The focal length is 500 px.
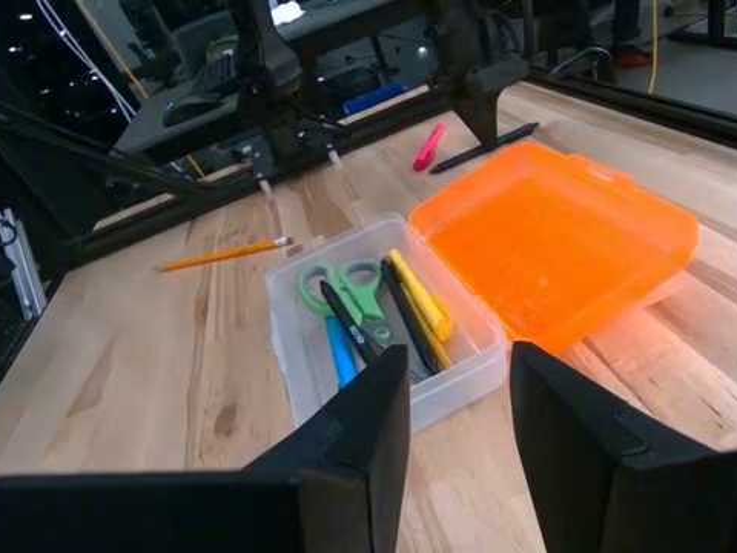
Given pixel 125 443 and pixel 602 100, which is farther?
pixel 602 100

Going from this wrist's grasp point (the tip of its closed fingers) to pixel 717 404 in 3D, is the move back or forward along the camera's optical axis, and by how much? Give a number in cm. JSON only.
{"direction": "forward", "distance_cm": 12.9}

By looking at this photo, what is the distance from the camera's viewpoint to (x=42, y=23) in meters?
2.929

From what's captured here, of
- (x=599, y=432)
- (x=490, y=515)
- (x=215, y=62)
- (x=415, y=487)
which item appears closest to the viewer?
(x=599, y=432)

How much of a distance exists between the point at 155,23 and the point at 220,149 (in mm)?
2887

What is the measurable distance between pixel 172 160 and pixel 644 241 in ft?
3.127

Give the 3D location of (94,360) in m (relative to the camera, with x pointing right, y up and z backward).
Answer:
(-0.265, -0.081, -0.504)

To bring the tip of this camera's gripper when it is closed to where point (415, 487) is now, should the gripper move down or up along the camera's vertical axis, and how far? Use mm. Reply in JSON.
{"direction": "down", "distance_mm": 95}

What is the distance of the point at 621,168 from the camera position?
17.51 inches

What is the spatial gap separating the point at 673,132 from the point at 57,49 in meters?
3.491

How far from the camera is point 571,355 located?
0.296m

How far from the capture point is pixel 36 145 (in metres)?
0.679

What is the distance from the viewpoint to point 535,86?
695mm

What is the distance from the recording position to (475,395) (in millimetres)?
287

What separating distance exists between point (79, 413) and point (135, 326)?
0.113 metres

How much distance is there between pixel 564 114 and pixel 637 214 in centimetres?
31.2

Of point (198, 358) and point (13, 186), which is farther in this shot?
point (13, 186)

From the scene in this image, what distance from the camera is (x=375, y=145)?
727mm

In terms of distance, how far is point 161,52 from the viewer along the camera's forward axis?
3.420m

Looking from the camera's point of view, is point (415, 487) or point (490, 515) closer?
point (490, 515)

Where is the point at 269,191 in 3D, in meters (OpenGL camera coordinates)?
(-0.137, 0.120, -0.714)

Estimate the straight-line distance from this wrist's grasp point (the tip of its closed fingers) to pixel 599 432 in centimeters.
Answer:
4.7

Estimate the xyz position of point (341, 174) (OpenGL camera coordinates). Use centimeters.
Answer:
(-3.4, 13.9, -68.1)

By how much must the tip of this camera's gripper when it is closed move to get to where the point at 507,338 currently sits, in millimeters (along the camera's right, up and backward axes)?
(67, -20, -193)

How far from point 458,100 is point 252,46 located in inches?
10.69

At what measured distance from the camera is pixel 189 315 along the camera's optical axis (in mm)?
510

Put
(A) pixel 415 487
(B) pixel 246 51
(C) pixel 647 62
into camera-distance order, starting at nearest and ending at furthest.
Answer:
(A) pixel 415 487 → (B) pixel 246 51 → (C) pixel 647 62
